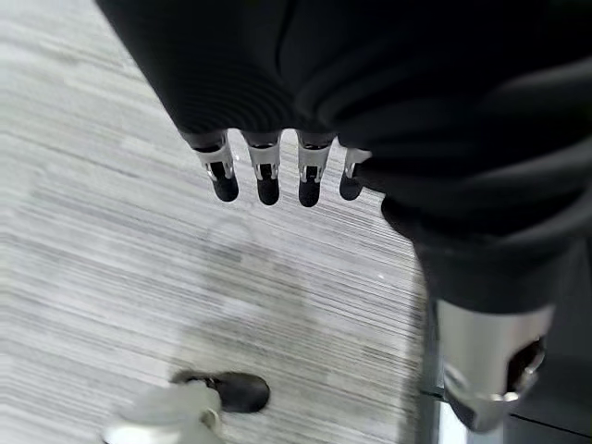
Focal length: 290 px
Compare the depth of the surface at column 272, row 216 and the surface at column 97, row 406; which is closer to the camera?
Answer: the surface at column 97, row 406
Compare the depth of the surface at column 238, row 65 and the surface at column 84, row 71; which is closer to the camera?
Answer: the surface at column 238, row 65
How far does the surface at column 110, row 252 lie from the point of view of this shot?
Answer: ~62.1cm
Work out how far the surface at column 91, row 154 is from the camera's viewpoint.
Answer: ~69.3cm
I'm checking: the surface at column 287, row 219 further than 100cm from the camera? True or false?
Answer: false
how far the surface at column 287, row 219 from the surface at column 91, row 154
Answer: ~49.1cm
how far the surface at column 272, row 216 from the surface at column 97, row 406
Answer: ~50.4cm
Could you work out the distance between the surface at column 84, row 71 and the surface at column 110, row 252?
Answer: ~52.8cm
